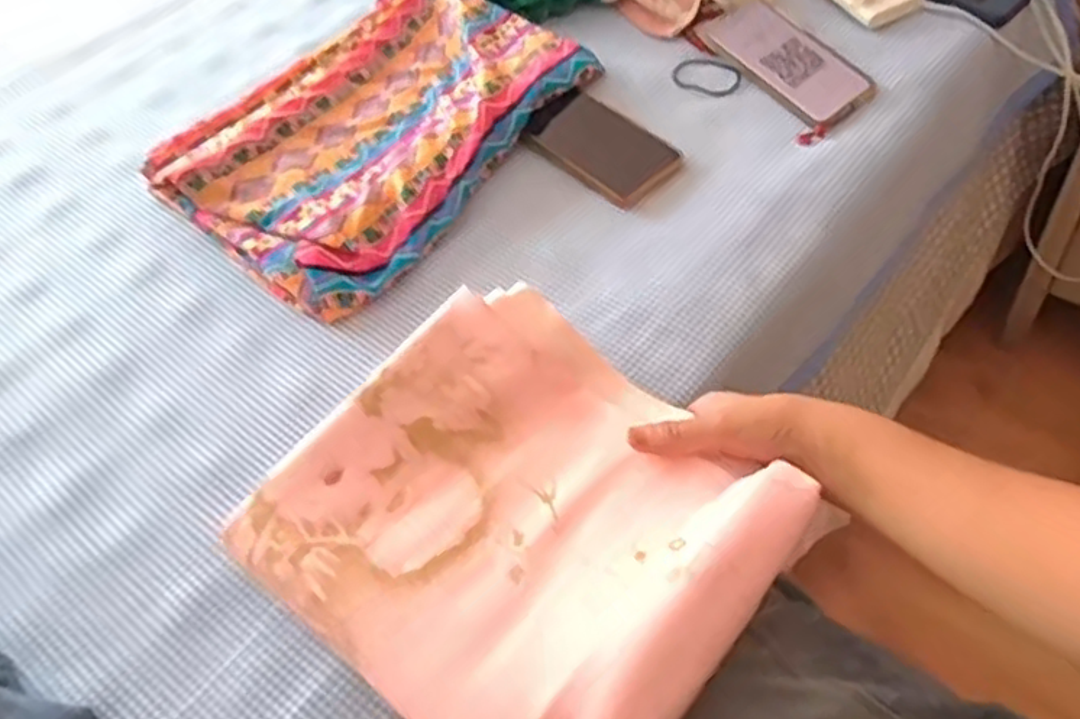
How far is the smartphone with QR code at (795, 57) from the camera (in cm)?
78.9
